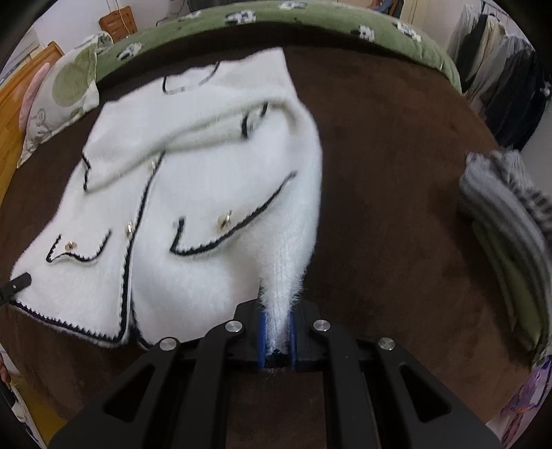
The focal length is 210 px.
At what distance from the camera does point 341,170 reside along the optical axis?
0.863 ft

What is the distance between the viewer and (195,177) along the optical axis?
243 mm

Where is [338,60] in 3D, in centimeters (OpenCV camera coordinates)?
(17.1, -45.6, 41.7)

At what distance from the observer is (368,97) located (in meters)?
0.35

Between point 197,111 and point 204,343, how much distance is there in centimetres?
32.2

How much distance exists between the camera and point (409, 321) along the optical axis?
0.18 meters

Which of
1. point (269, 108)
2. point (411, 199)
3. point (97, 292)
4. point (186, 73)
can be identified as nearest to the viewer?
point (97, 292)

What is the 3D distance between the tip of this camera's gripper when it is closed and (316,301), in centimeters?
8.6

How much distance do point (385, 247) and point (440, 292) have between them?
97 mm

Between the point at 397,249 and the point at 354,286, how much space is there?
2.85 inches

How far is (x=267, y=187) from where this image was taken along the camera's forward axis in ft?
0.75

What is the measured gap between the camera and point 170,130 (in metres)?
0.27

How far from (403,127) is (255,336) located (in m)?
0.41

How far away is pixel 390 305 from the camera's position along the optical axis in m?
0.19

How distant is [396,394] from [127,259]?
0.822ft

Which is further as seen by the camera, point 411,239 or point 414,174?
point 414,174

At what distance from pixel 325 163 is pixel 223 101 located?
19.1 cm

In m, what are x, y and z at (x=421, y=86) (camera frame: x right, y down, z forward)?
(0.408, -0.406, 0.384)

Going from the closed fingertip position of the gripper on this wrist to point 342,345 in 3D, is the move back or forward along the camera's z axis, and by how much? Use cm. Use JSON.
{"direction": "back", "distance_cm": 6.3}

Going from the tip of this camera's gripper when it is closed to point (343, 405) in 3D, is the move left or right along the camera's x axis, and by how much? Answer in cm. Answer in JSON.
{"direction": "right", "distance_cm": 1.7}

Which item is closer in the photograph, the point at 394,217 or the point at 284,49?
the point at 394,217

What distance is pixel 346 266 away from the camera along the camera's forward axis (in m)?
0.21

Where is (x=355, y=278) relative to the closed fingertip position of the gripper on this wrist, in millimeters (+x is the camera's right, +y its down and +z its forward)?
(83, 12, 77)

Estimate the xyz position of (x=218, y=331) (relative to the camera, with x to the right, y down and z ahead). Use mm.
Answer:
(-22, 39, 75)

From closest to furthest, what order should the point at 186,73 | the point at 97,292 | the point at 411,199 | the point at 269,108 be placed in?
the point at 97,292
the point at 411,199
the point at 269,108
the point at 186,73

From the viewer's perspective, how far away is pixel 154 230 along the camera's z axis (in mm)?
208
